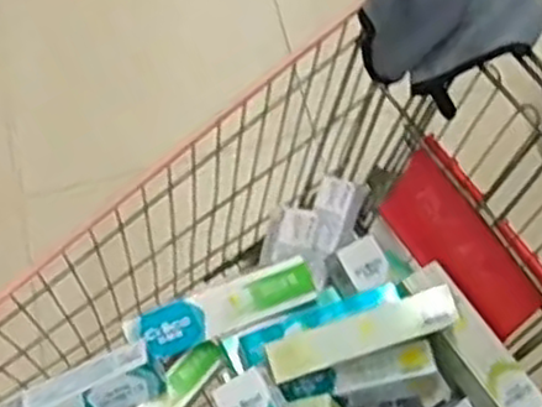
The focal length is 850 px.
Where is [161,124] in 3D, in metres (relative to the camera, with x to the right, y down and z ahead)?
(-0.220, -0.158, 1.695)

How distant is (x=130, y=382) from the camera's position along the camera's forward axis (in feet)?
3.097

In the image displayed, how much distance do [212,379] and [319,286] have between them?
169 mm

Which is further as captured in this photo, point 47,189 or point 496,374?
point 47,189

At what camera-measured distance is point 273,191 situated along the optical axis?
1013 mm

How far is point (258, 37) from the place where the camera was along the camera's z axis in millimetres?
1731

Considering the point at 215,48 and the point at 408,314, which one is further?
the point at 215,48

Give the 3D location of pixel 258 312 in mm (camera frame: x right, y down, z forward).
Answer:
(-14, 128, 999)

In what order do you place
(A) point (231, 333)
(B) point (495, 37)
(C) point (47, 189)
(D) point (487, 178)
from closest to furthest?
(B) point (495, 37)
(D) point (487, 178)
(A) point (231, 333)
(C) point (47, 189)

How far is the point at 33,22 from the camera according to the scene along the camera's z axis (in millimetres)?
1792

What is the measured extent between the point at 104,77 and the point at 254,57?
31.3 cm

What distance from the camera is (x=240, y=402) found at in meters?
0.860

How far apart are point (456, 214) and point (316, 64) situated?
0.239 metres

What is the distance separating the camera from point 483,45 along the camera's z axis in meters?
0.768

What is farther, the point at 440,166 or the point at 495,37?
the point at 440,166

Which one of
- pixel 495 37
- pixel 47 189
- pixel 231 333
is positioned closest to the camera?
pixel 495 37

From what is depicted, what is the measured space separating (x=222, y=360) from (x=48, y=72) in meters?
0.962

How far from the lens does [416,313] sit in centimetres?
88.1

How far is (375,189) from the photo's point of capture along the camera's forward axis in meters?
1.121

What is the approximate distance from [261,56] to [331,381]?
3.066 ft

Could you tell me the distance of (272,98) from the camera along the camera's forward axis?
83.6 cm

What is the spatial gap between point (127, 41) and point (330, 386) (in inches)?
41.91

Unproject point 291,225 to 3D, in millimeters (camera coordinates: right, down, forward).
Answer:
(26, 27, 1033)
